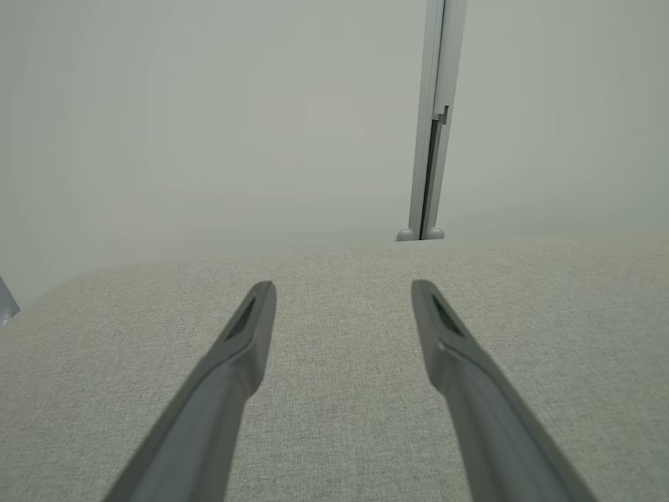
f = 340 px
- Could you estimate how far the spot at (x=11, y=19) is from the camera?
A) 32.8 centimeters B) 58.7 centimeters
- B
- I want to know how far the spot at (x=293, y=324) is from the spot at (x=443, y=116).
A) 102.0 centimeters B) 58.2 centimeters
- B
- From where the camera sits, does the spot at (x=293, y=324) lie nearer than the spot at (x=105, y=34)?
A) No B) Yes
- B
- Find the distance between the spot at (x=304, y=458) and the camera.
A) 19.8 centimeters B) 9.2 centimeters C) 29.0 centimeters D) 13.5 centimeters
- A
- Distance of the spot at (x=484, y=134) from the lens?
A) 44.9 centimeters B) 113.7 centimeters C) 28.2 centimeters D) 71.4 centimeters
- D
